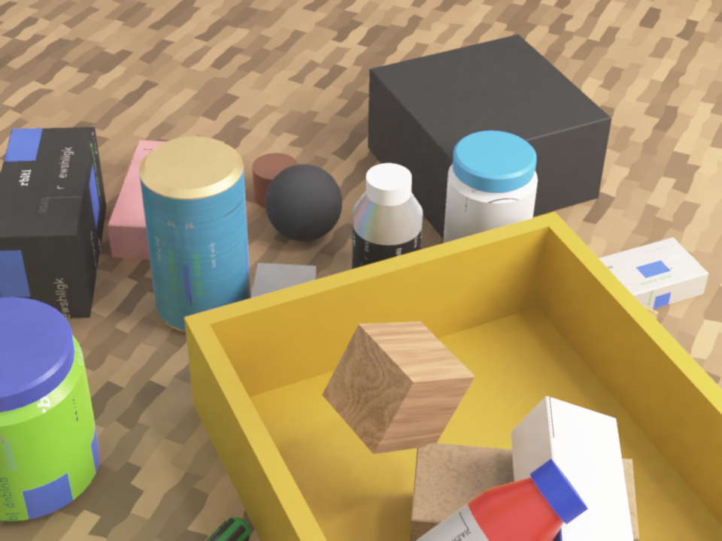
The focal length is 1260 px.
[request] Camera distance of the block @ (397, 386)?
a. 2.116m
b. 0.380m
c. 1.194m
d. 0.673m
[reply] d
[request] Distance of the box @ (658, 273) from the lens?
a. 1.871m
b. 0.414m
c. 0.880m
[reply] c
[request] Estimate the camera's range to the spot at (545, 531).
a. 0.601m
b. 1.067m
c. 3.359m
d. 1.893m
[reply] a
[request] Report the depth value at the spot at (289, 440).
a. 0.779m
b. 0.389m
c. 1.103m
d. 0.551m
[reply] a
